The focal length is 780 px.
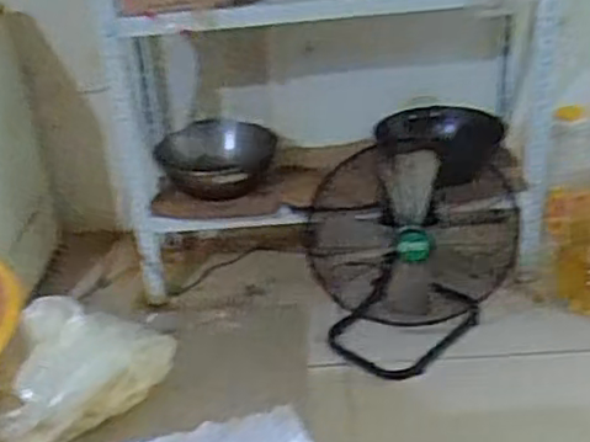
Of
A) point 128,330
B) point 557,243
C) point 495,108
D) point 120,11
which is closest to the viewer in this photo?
point 128,330

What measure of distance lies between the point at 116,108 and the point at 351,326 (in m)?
0.978

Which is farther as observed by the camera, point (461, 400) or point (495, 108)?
point (495, 108)

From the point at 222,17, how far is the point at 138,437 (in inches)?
56.01

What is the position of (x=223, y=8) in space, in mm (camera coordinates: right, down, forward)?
(-185, -550, 2004)

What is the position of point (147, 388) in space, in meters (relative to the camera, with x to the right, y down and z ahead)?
(-0.169, 0.191, 0.880)

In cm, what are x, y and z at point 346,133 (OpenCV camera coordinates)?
(17.4, -29.8, 266.7)

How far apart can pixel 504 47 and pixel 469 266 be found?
0.675 metres

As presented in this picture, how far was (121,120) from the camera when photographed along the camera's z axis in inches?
94.08

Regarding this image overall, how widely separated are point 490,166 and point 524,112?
18.4cm

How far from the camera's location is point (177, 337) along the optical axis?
972 mm

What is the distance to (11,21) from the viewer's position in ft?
6.816

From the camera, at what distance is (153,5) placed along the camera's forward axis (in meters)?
1.999

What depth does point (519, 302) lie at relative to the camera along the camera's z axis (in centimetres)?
230.8

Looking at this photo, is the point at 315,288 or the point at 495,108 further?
the point at 495,108

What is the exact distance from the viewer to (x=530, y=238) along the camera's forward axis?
2225 mm

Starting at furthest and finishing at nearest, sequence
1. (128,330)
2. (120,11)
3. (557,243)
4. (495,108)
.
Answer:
(495,108) > (557,243) > (120,11) > (128,330)

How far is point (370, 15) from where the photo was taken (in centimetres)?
211.8

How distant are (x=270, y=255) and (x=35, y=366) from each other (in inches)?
69.81

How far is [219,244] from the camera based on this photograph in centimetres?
268.7

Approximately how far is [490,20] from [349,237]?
723 millimetres

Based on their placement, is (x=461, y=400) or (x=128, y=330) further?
(x=461, y=400)

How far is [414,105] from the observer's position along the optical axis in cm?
259.5
